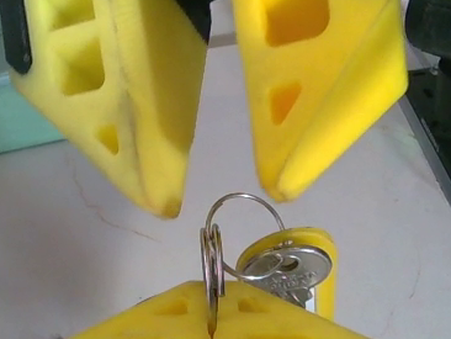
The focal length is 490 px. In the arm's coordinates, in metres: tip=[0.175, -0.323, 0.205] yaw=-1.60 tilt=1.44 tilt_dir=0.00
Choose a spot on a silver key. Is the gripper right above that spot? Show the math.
Silver key: pixel (286, 270)
Going straight down, the gripper lands: below the picture
Error right in the picture ≈ 0.015 m
Error up in the picture ≈ 0.012 m
Picture right, in the arm's axes = (cos(yaw), sin(yaw)) = (cos(-1.60), sin(-1.60)) = (-0.029, -1.000)
Picture up, in the arm's axes = (-sin(yaw), cos(yaw)) = (1.000, -0.029)
Move = error right × picture right + error up × picture up = 0.015 × (-0.029, -1.000) + 0.012 × (1.000, -0.029) = (0.012, -0.015) m
Target = tip + move = (0.175, -0.323) + (0.012, -0.015) = (0.187, -0.338) m
Length of the move = √(0.012² + (-0.015)²) = 0.019 m
Lined up (within 0.02 m)? 0.019 < 0.02, so yes
